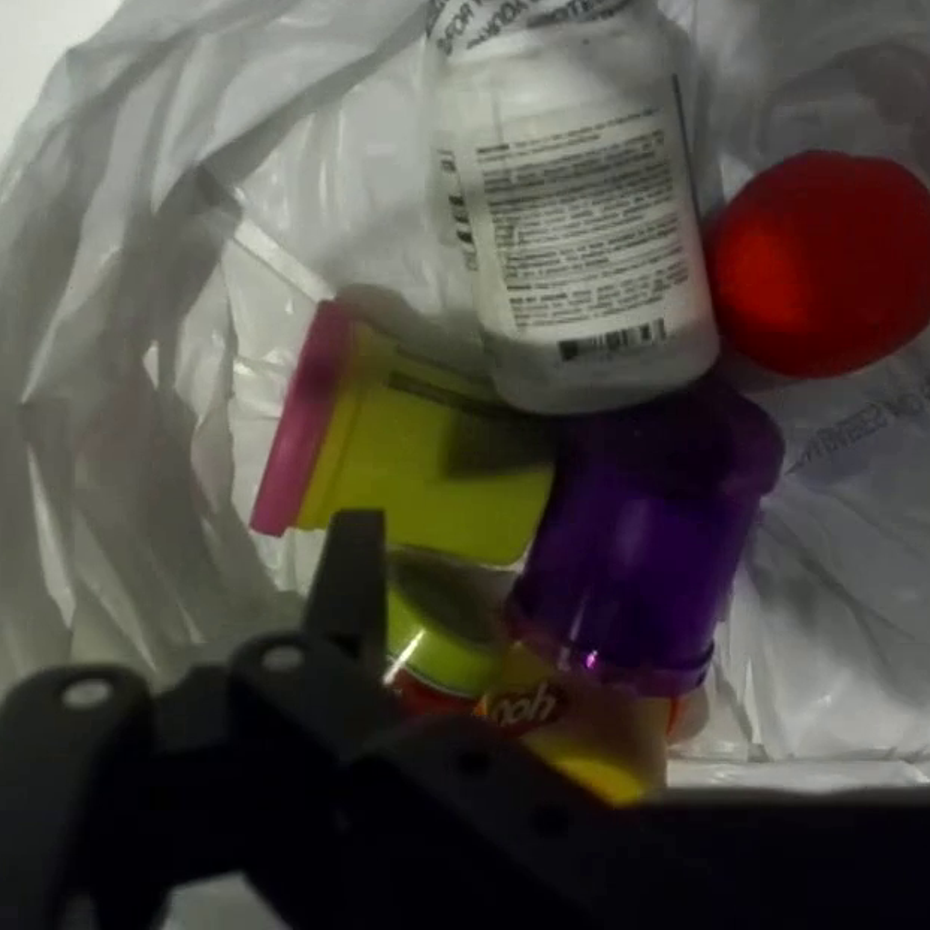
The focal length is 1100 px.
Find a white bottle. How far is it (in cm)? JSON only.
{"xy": [562, 165], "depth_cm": 17.8}
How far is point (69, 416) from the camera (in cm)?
21.2
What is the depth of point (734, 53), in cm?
20.7
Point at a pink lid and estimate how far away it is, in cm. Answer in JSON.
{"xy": [329, 337], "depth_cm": 21.2}
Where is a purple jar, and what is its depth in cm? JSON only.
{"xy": [669, 464], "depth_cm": 20.7}
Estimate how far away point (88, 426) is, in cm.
21.8
